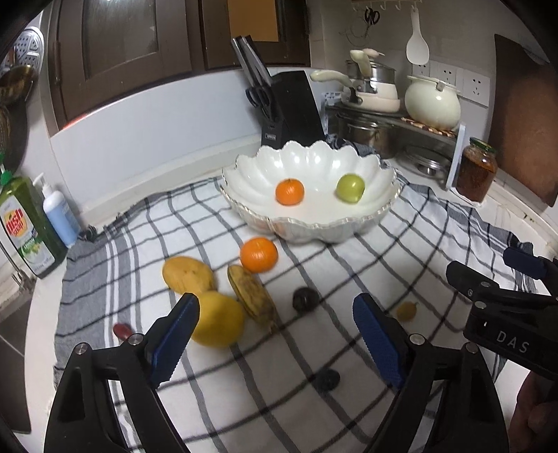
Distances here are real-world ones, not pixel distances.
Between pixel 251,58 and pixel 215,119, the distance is 0.19 meters.
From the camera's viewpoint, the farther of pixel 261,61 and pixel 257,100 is pixel 257,100.
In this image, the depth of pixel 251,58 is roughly 0.34 meters.
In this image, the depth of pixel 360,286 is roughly 0.24 meters.
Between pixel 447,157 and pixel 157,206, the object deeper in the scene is pixel 447,157.
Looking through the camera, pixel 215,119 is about 0.48 meters away.
